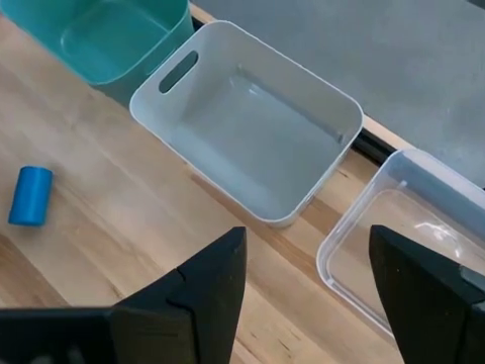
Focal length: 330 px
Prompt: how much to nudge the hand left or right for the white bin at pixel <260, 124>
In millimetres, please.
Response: Left by 36 mm.

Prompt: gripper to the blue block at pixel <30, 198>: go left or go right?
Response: Left.

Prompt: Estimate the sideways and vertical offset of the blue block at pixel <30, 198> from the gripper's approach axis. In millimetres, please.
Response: Left by 280 mm; down by 82 mm.

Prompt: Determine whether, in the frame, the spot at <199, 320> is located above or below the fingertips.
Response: Below.

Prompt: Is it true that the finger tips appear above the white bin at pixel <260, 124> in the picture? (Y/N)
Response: N.

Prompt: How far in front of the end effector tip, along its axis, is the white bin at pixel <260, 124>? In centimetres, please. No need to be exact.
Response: 29 cm.

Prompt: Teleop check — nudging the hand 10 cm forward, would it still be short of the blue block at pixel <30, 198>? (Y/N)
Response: Y.

